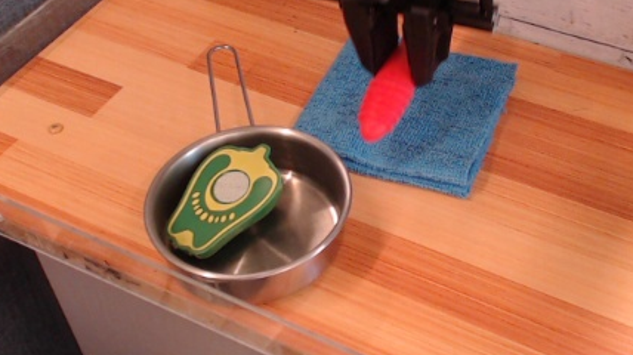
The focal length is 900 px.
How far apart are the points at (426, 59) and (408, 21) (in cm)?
2.3
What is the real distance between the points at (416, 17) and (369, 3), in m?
0.03
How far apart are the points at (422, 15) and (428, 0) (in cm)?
0.8
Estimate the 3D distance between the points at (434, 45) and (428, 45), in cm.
0.3
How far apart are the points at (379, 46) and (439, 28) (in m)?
0.04
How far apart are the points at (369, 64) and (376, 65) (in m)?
0.004
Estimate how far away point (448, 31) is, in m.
0.45
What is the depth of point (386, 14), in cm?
45.9
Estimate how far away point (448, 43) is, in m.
0.46
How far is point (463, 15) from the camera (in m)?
0.42
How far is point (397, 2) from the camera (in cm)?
43.4
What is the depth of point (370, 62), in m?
0.46
